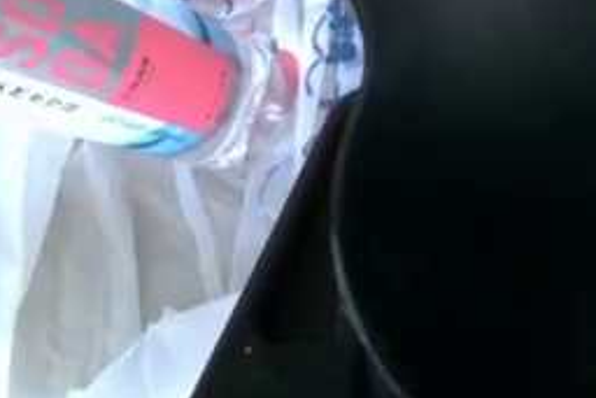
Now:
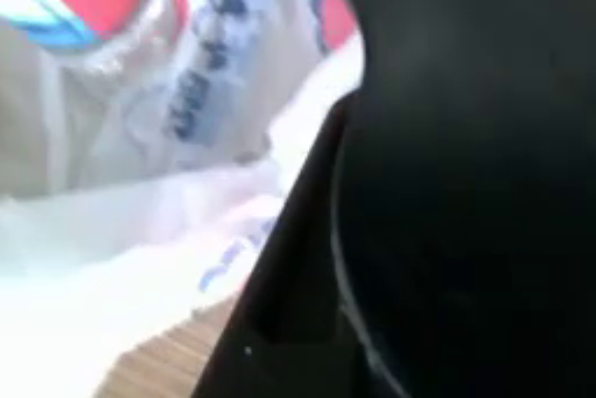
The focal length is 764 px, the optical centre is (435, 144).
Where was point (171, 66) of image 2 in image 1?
[293, 134]
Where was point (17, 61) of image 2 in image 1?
[149, 165]
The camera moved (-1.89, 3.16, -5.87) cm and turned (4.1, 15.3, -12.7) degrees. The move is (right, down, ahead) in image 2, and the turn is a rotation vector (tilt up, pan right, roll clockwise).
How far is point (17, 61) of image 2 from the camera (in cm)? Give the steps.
Same point in image 1: (149, 165)
Lens distortion: small
Without the rotation = (149, 165) rotated by (-4.1, -15.3, 12.7) degrees = (-119, 129)
Parallax in x = -119 - 17 = -136 px
Pixels from centre = -119 - 435 = -554 px
Depth = (focal length · move right - pixels from centre · move ahead) / parallax = (764 · (-1.89) - (-554) · (-5.87)) / (-136) = (-1443.96 - 3251.98) / (-136) = -4695.94 / (-136) = 34.5 cm
